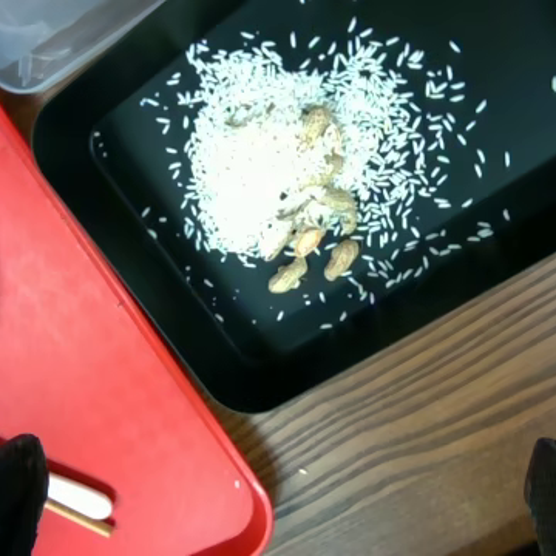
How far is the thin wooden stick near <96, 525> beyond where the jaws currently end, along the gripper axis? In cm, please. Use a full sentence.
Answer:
The forward offset of the thin wooden stick near <96, 525> from the gripper's fingertips along the gripper's axis is 16.7 centimetres.
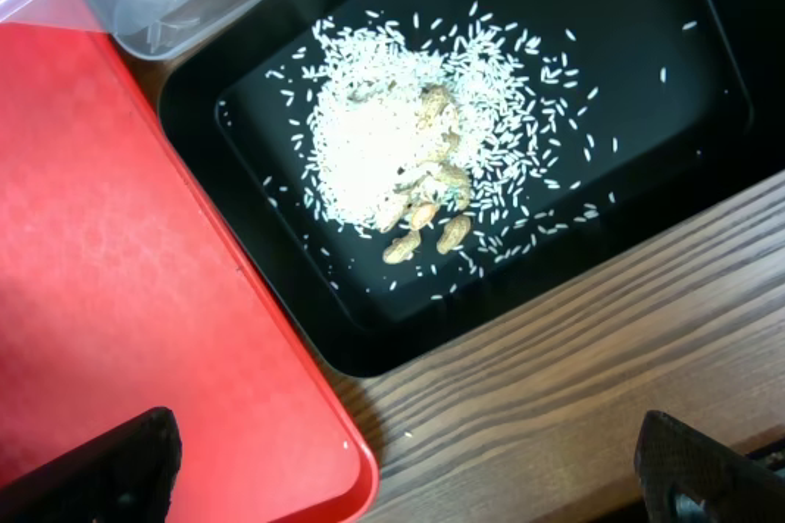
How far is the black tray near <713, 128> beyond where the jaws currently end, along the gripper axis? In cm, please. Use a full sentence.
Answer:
The forward offset of the black tray near <713, 128> from the gripper's fingertips along the gripper's axis is 18.3 centimetres.
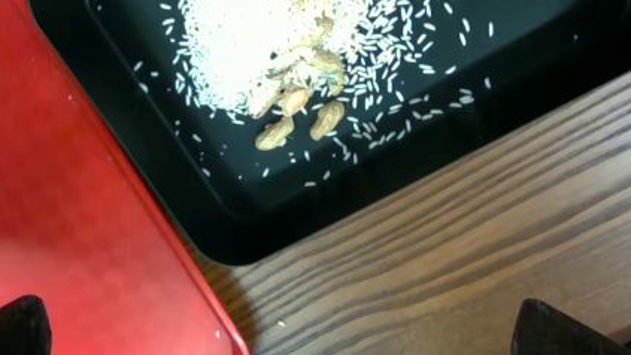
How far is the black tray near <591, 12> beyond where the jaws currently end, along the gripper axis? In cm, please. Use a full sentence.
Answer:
The forward offset of the black tray near <591, 12> from the gripper's fingertips along the gripper's axis is 18.3 centimetres.
